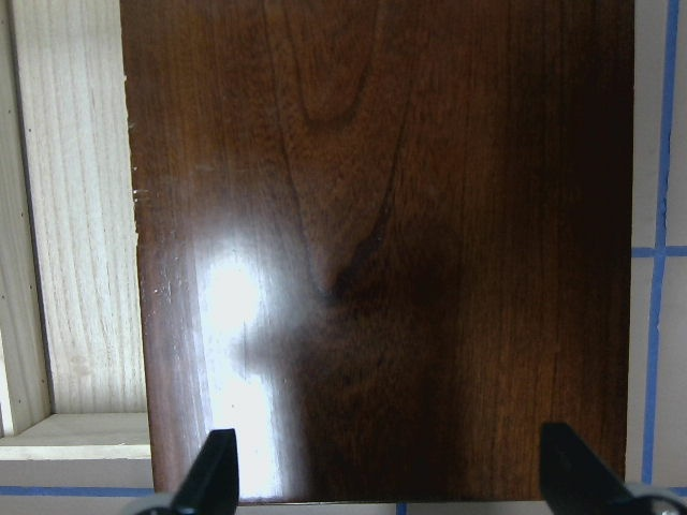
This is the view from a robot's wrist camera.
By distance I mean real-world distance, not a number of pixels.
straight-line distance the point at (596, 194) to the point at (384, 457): 17.0 cm.
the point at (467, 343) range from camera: 25.2 cm.
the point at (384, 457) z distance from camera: 25.7 cm.
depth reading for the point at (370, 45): 23.9 cm.
